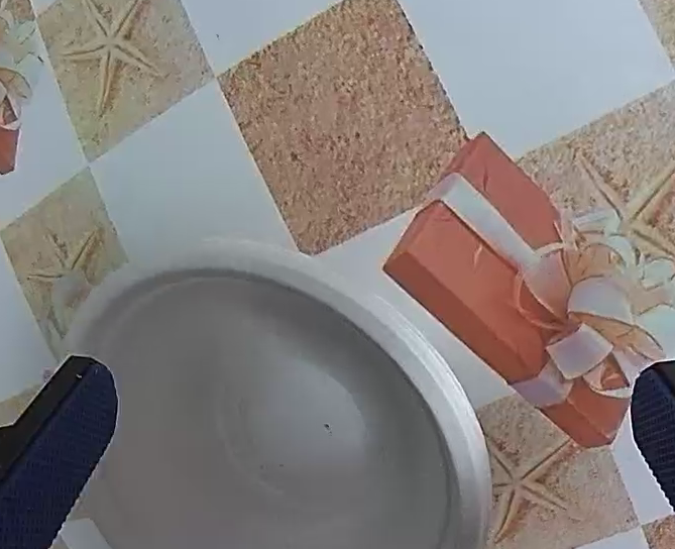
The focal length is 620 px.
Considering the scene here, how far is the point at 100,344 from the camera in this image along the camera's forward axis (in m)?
0.152

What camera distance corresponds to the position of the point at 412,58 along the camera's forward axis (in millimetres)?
147

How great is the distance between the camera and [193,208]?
17.6cm

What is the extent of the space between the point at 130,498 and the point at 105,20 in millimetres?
145

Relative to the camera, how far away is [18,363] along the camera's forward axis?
216 millimetres

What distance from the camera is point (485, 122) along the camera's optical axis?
0.145 meters

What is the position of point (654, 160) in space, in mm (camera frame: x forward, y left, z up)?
(135, -77, 26)

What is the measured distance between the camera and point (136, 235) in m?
0.185

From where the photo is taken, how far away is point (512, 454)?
164 mm

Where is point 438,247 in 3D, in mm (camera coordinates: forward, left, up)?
(157, -26, 7)

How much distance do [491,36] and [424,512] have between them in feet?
0.394

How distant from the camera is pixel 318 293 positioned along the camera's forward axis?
0.410ft

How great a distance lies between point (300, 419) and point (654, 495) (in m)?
0.103

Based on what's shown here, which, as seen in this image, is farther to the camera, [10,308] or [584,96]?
[10,308]

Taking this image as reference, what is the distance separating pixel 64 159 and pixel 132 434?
0.296 feet

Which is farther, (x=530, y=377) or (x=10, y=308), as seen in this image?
(x=10, y=308)

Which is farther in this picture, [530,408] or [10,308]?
[10,308]

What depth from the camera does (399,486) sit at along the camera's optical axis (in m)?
0.162

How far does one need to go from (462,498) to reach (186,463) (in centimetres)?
9.0

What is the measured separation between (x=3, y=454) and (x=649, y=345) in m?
0.144

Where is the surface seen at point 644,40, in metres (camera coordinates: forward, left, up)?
(0.129, -0.074, 0.054)
